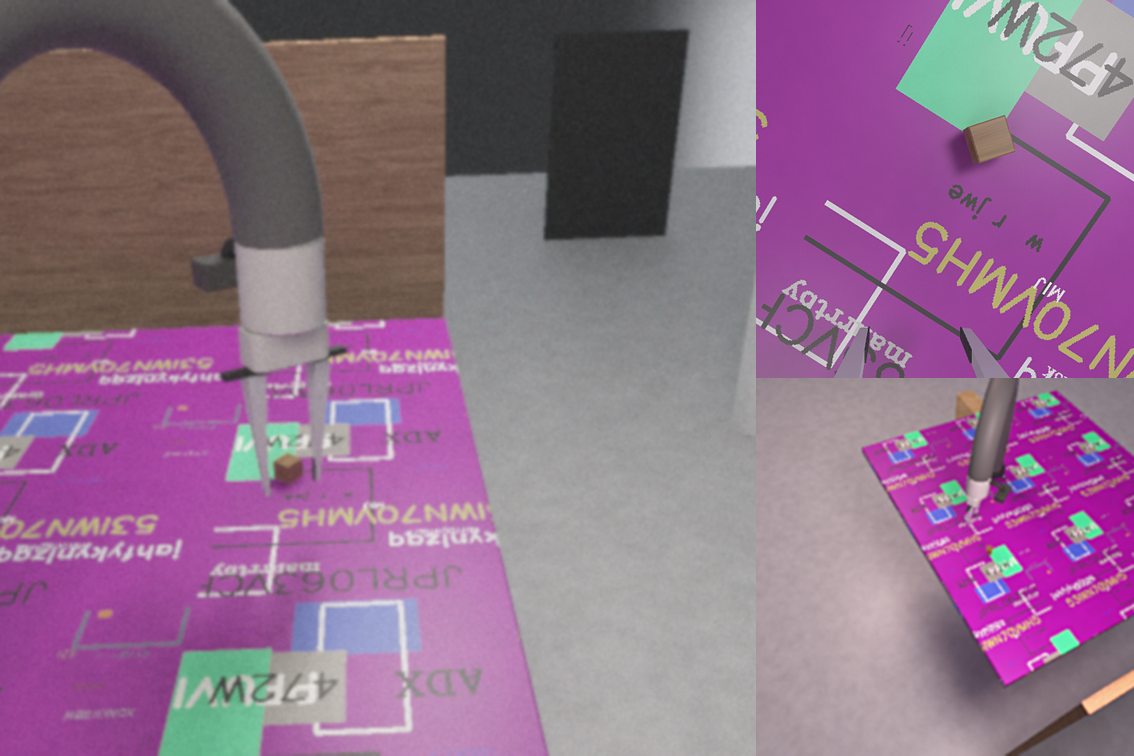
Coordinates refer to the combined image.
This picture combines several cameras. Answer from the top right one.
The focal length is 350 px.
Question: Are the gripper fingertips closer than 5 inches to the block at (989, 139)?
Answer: Yep.

